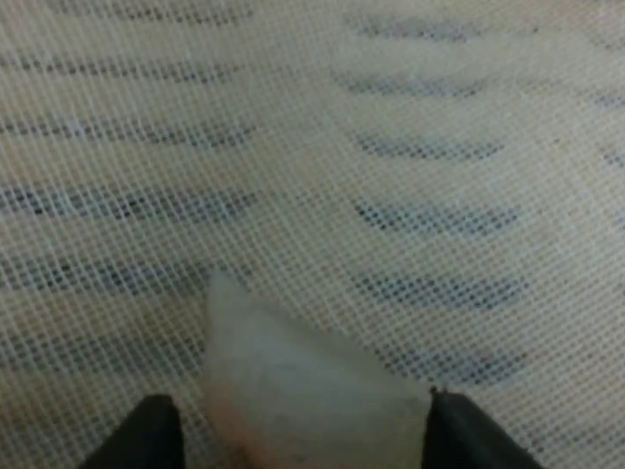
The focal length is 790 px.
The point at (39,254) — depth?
around 13.2 cm
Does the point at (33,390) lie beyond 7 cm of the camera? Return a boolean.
true
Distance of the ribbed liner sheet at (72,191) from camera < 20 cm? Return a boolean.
true
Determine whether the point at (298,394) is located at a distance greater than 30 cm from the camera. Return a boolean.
false
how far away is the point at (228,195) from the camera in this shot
around 14.1 cm
